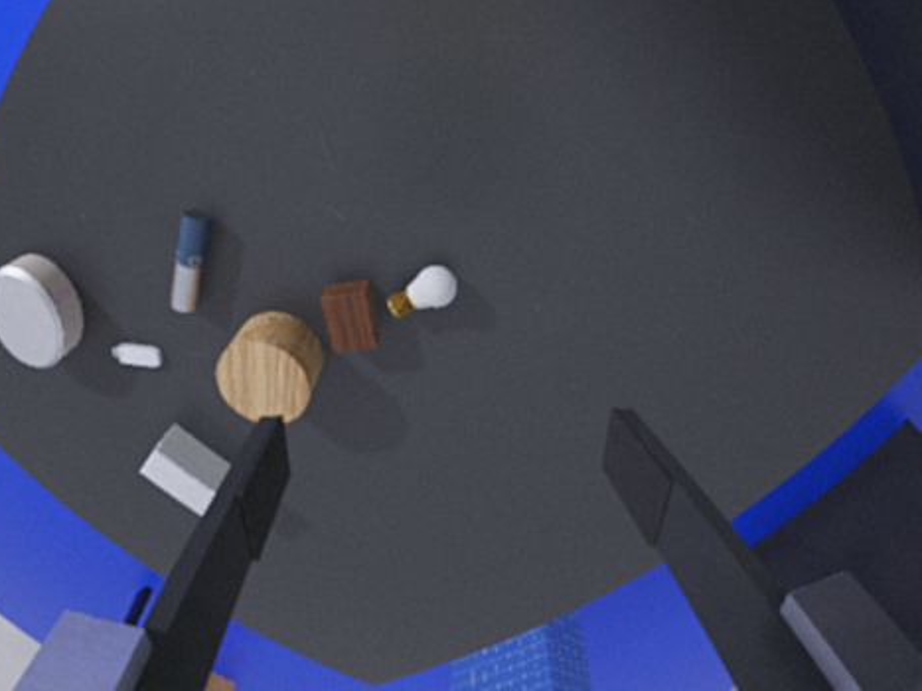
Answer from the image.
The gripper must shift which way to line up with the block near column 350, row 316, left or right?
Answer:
left
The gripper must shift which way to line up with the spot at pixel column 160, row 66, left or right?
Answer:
left
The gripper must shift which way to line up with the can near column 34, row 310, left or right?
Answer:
left
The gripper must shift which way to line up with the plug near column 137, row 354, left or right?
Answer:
left
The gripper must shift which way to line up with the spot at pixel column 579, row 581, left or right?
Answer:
right
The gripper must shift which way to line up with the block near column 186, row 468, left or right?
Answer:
left
